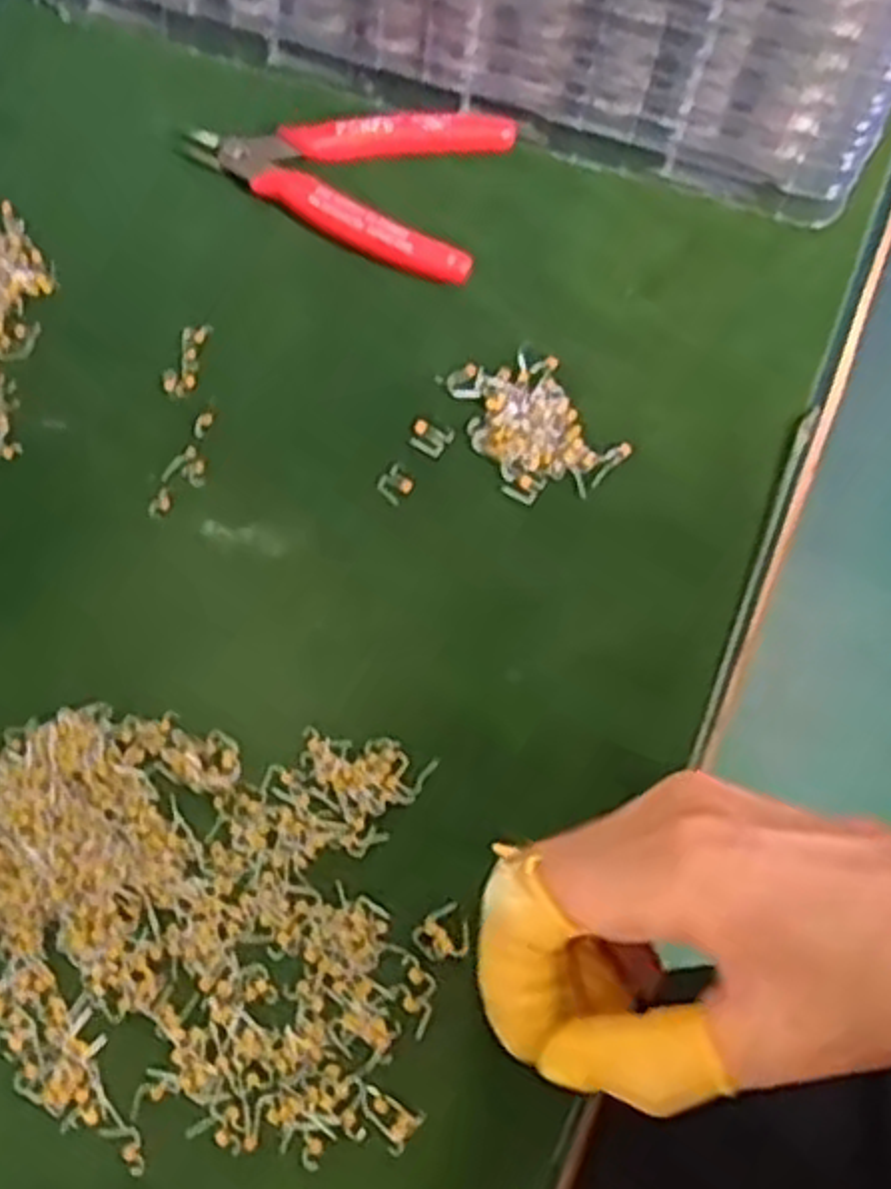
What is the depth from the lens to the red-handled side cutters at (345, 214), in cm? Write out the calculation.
Edges: (203, 162), (467, 252)
Physical size parallel to the image plane ~ 10.9 cm
Apparent size = sqrt((467 - 203)**2 + (252 - 162)**2) = 279 px
Focal length ~ 1160 px
Depth = focal length * physical size / apparent size = 1160 * 10.9 / 279 = 45.3 cm
